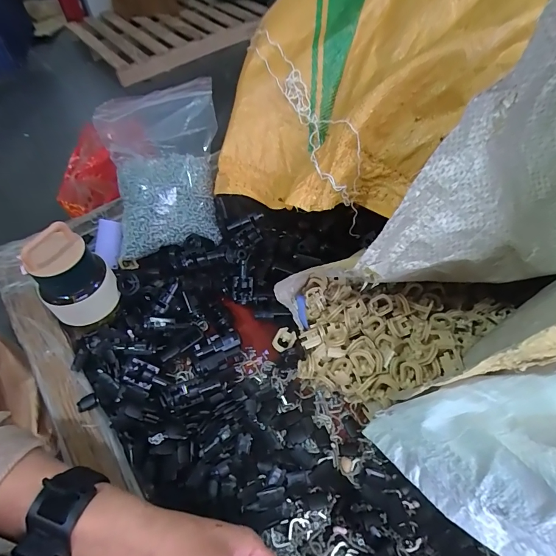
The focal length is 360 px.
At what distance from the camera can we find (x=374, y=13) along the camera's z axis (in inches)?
16.61

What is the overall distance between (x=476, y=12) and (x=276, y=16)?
0.724 ft

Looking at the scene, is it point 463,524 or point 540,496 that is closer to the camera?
point 540,496

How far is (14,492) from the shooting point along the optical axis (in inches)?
9.65

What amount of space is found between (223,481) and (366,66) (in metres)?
0.452

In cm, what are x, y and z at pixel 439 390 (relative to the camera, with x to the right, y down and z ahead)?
(12.9, 9.1, 29.4)

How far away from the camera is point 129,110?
1.429ft

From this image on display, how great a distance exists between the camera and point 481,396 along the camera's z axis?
0.918ft

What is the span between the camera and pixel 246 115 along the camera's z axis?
457mm

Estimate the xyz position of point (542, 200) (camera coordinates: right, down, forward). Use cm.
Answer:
(21.2, -6.2, 30.6)

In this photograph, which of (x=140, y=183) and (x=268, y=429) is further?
(x=140, y=183)

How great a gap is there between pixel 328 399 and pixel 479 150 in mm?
258

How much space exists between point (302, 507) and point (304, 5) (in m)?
0.530

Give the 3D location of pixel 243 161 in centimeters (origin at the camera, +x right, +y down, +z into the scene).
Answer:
(-4.4, -14.6, 46.2)

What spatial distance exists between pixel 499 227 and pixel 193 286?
0.300m

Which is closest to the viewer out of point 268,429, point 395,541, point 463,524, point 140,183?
point 463,524

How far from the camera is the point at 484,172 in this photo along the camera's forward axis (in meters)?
0.273

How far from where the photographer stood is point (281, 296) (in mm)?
412

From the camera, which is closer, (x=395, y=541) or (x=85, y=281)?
(x=395, y=541)

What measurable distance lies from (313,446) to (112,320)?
27.0 cm

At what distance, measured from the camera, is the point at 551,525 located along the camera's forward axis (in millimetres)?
205

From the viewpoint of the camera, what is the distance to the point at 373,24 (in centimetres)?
42.7

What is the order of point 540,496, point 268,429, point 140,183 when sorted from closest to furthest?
point 540,496, point 268,429, point 140,183
